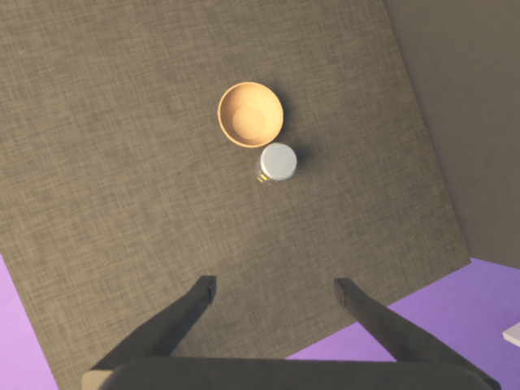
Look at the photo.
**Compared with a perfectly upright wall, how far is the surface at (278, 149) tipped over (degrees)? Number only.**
89

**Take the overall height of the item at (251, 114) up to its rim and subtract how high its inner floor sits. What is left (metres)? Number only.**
0.047

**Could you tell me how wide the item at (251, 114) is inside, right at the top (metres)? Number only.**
0.137

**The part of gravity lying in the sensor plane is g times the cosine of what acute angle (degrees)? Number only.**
82

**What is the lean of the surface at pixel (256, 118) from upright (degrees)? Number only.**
90

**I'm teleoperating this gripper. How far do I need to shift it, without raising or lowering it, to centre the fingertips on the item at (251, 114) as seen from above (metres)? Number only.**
0.239

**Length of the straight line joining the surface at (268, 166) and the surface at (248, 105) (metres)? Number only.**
0.198

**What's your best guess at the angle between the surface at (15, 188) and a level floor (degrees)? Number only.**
0

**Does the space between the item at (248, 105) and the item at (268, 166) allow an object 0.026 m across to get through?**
nope

